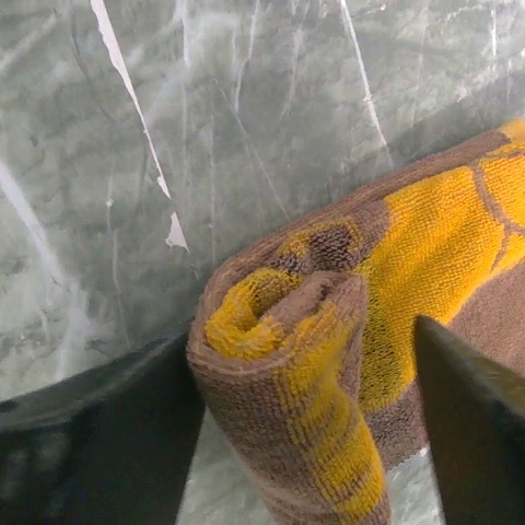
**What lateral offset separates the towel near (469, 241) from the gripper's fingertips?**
Right by 6 cm.

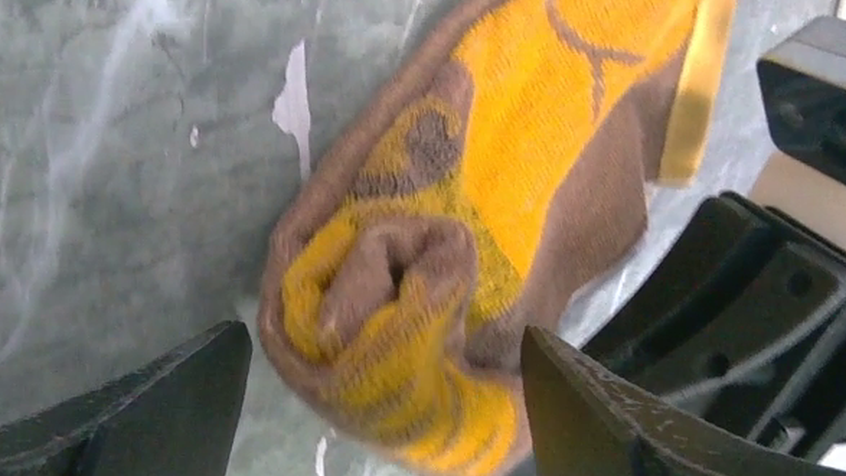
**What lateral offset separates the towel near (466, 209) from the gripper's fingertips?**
Right by 2 cm.

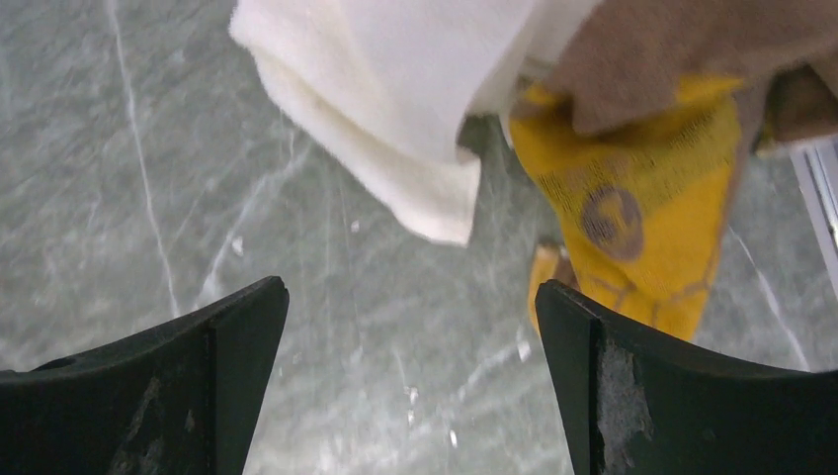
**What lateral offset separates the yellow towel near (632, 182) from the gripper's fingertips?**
Right by 11 cm.

